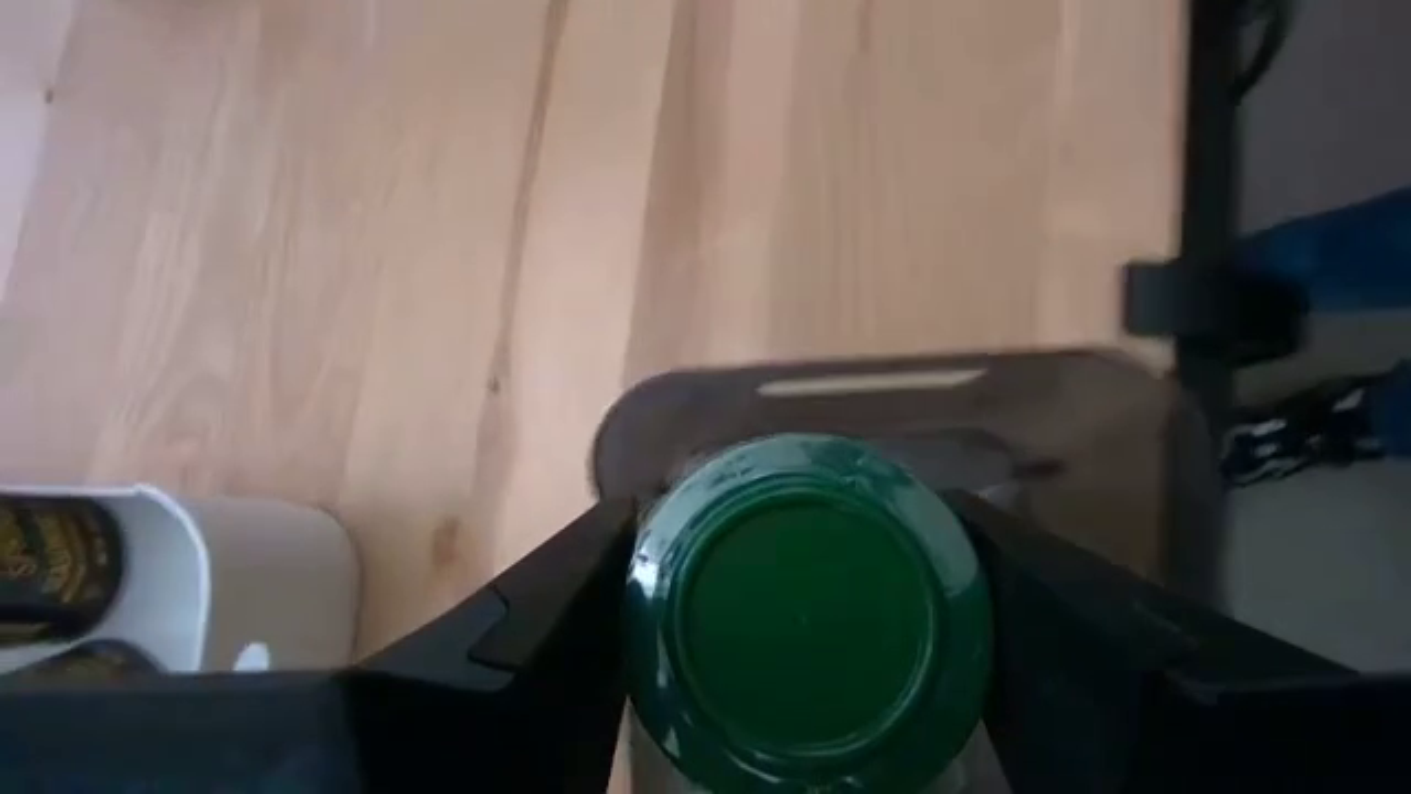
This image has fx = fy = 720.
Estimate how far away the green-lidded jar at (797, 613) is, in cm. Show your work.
Physical size ≈ 4.2 cm
Edge pixels: (627, 613), (988, 613)
Apparent size = 988 - 627 = 361 px
Distance from the camera = focal length * physical size / apparent size = 720 * 4.2 / 361 = 8.4 cm
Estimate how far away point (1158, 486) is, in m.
0.233
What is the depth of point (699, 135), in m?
0.256
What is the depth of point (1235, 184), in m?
0.247
